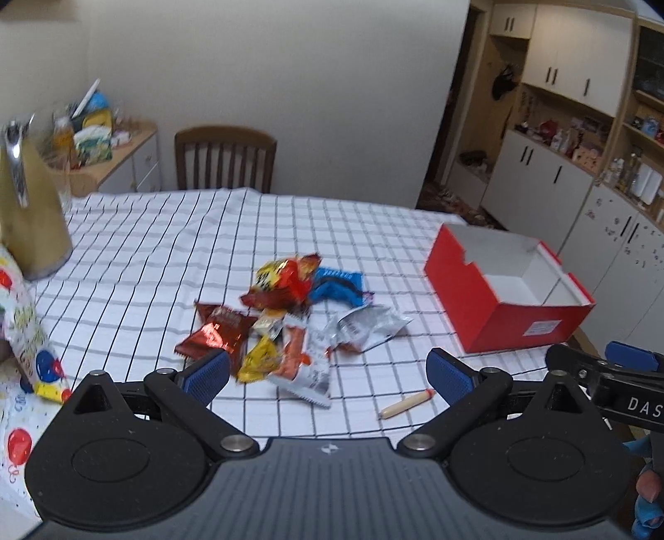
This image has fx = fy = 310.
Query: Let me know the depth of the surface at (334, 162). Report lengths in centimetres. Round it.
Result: 131
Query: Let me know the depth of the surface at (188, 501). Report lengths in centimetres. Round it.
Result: 4
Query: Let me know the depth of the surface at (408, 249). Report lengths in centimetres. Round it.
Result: 62
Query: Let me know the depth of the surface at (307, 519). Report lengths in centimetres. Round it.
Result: 4
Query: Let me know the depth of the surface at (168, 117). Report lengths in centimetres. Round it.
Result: 101
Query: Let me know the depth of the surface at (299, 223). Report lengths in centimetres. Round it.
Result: 62
